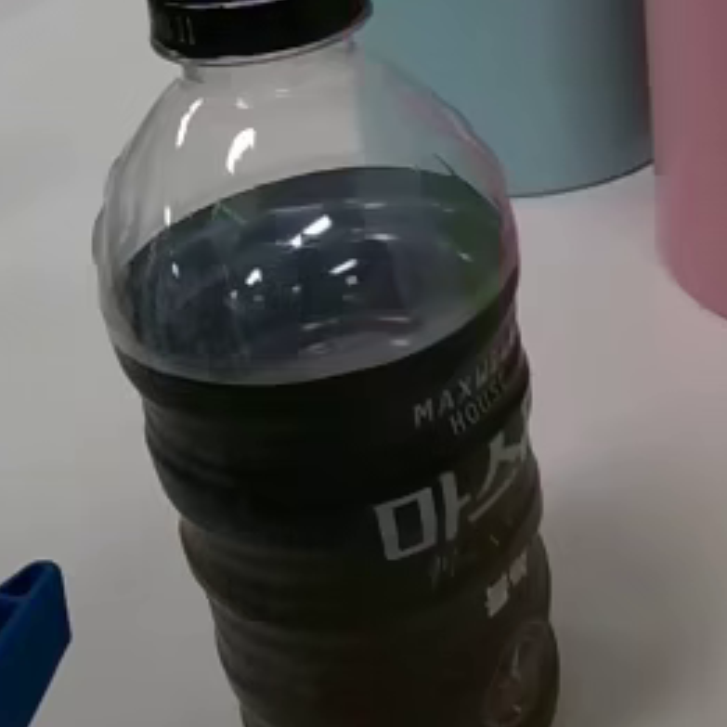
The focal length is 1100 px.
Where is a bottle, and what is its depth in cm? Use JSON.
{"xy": [310, 299], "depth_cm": 15.5}
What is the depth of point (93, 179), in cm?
51.9
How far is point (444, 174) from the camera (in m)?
0.17
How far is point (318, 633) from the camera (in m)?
0.18
